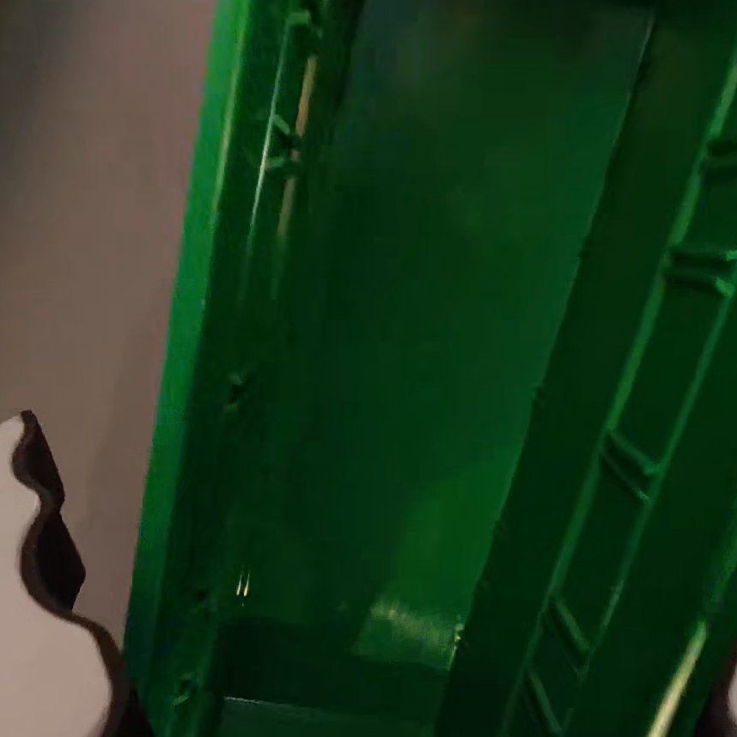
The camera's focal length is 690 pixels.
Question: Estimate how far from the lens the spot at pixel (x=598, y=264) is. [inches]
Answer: around 7.5 inches

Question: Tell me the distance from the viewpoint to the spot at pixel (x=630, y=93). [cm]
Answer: around 19.3 centimetres

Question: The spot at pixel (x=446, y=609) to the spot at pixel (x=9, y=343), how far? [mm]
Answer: around 159 millimetres

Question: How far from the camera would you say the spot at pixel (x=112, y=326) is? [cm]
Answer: around 21.3 centimetres

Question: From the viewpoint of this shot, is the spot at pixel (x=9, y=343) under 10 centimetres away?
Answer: no

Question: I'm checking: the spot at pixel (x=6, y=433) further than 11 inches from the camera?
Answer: no

